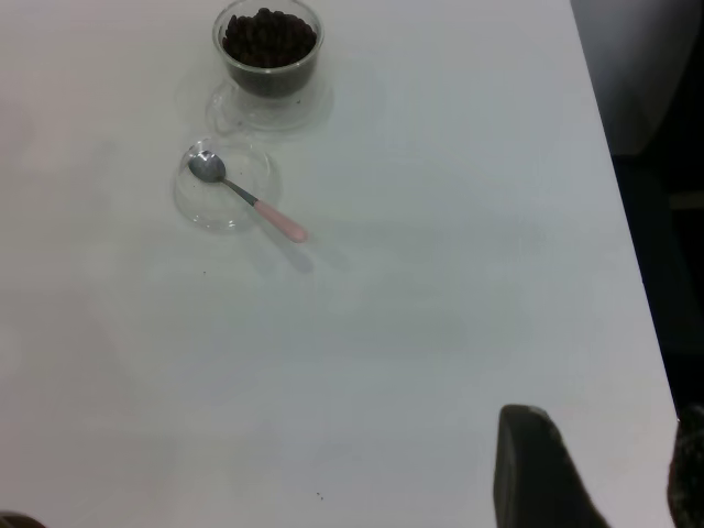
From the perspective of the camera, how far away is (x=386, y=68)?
61.9 cm

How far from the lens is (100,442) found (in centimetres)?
44.7

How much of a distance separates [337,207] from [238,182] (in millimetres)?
85

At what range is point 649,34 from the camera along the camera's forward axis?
0.928 m

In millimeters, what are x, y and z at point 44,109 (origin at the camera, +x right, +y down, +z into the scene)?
(-260, -139, 582)

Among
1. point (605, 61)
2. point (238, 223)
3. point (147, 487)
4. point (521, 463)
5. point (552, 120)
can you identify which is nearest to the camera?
point (521, 463)

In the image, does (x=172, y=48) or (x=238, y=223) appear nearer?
(x=238, y=223)

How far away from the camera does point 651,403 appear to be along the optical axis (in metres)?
0.473

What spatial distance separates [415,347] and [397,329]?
0.73 inches

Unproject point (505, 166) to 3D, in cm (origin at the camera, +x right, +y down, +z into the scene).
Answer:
(13.5, -8.8, 56.9)

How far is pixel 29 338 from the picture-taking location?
18.93 inches

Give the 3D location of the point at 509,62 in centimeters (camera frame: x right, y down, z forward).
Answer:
(15.2, -19.4, 62.7)

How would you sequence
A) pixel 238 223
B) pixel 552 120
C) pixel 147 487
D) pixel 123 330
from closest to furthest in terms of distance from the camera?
pixel 147 487, pixel 123 330, pixel 238 223, pixel 552 120

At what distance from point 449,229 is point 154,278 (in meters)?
0.233

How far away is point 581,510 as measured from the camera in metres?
0.089

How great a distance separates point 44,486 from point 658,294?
0.712 metres

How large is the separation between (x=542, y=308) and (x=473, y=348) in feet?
0.211

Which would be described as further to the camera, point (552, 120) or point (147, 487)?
point (552, 120)

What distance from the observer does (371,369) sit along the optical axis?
1.568 feet

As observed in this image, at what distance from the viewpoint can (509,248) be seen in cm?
53.0

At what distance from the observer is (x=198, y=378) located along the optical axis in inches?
18.53

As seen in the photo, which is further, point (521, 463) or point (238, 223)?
point (238, 223)

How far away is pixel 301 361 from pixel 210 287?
9.2 cm
